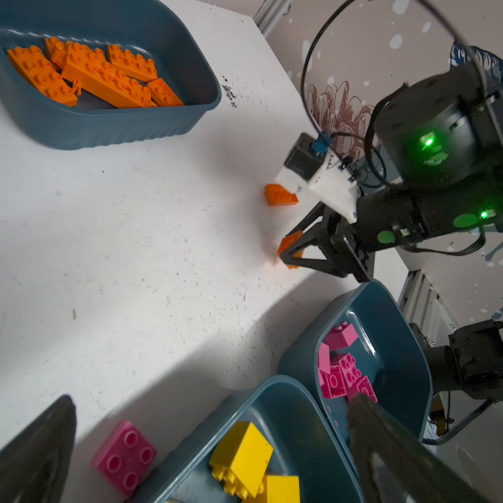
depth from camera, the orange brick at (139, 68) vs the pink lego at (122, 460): farther
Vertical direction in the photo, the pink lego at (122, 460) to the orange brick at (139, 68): up.
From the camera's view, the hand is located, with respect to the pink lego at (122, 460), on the right.
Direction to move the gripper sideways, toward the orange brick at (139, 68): left.
